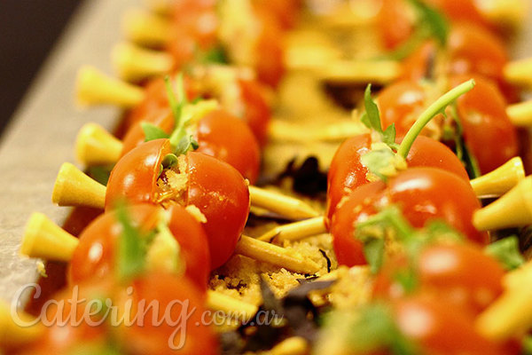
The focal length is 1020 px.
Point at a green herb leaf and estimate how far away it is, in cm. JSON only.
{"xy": [129, 248], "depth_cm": 21.4}
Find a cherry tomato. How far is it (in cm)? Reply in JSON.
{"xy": [414, 207], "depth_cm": 23.7}
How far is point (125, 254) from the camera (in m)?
0.214
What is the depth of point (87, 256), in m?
0.233
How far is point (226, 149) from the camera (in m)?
0.289
